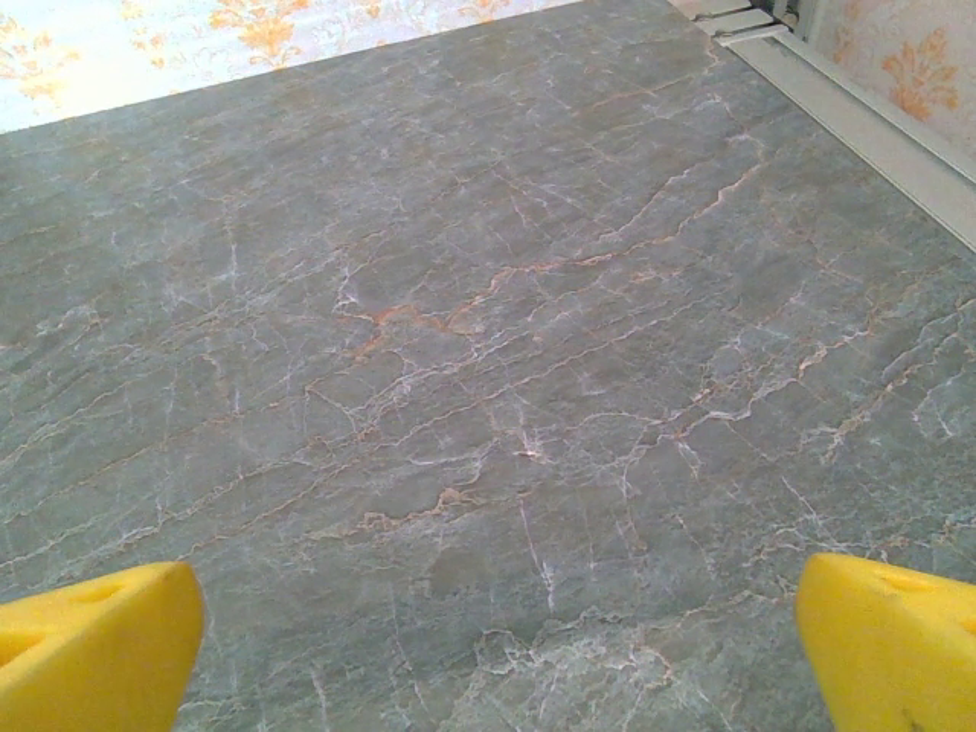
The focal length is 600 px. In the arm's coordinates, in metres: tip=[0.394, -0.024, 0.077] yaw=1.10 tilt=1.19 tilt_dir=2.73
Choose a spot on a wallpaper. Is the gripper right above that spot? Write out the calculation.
Wallpaper: at (77, 57)
Going straight down, the gripper lands at: (535, 686)
Offset right in the image ≈ -0.265 m
Offset up in the image ≈ 0.352 m
Image right, in the arm's axes = (cos(yaw), sin(yaw)) = (cos(1.10), sin(1.10)) = (0.454, 0.891)
Image up, in the arm's axes = (-sin(yaw), cos(yaw)) = (-0.891, 0.454)
Move = offset right * image right + offset up * image up = -0.265 * (0.454, 0.891) + 0.352 * (-0.891, 0.454) = (-0.434, -0.076) m
New position = tip + move = (0.394, -0.024) + (-0.434, -0.076) = (-0.040, -0.100) m
Distance to move = sqrt((-0.434)^2 + (-0.076)^2) = 0.441 m
Lined up (within 0.02 m)? 0.441 >= 0.02, so no
